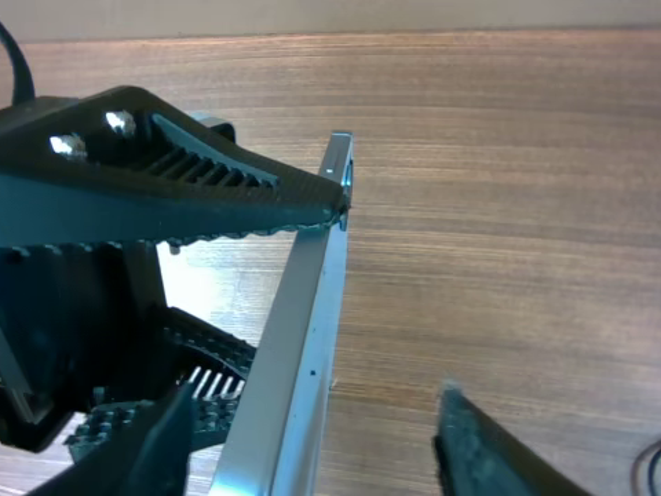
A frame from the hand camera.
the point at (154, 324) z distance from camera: 17.5 centimetres
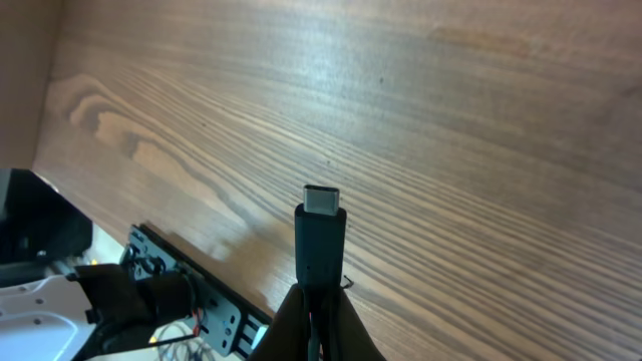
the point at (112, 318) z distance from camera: 29.8 centimetres
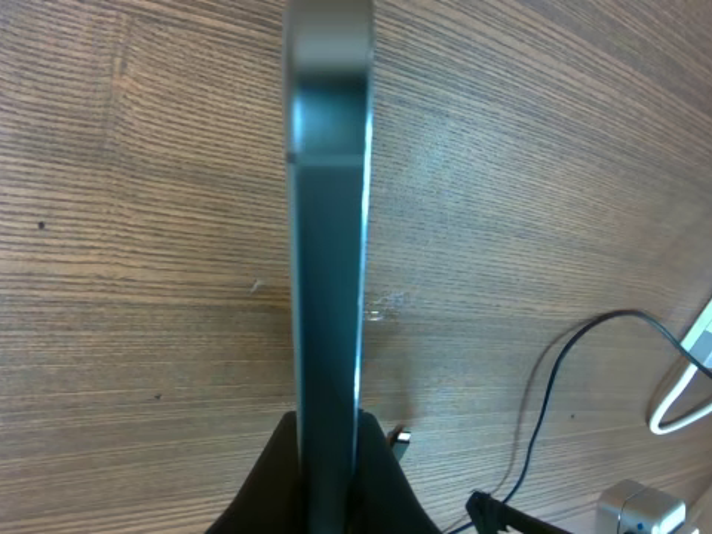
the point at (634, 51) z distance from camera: 25.3 centimetres
